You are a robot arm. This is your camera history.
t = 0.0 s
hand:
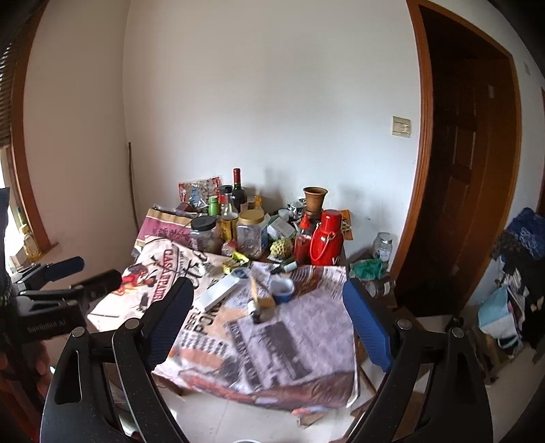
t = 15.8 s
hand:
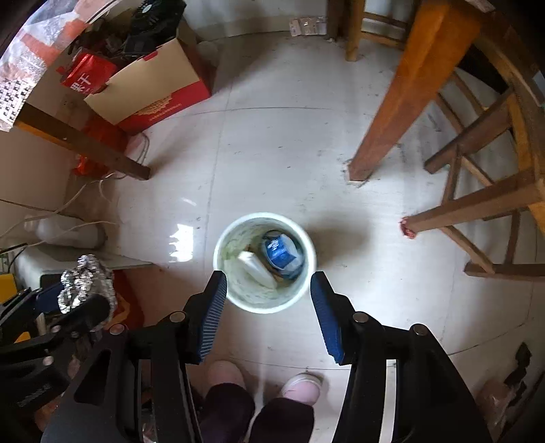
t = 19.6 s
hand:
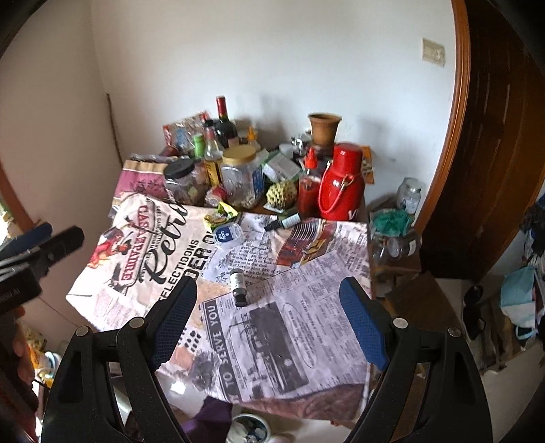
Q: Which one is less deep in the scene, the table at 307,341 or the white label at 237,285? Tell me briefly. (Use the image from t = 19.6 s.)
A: Going with the table.
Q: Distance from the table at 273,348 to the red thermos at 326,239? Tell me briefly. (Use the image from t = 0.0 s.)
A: About 34 cm apart.
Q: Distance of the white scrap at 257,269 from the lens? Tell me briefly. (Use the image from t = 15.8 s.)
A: Roughly 42 cm from the viewpoint.
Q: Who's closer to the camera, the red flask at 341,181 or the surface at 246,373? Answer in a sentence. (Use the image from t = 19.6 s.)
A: It's the surface at 246,373.
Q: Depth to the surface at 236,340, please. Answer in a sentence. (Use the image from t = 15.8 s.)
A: The surface at 236,340 sits about 52 cm away.
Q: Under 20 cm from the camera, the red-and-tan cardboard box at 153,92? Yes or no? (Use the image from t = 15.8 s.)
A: no
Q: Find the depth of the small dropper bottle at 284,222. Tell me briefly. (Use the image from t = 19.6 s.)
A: Roughly 50 cm.
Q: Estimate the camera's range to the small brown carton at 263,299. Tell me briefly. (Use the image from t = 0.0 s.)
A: About 52 cm.
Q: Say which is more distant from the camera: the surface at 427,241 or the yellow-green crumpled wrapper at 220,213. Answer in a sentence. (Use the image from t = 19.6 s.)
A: My answer is the surface at 427,241.
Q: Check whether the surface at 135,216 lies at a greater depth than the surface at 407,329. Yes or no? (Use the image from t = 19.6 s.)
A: yes
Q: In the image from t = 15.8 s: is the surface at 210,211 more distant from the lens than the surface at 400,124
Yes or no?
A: yes
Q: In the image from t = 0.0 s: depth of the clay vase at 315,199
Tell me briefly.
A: Somewhere near 68 cm.
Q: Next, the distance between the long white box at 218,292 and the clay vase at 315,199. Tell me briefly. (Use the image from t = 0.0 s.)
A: About 42 cm apart.
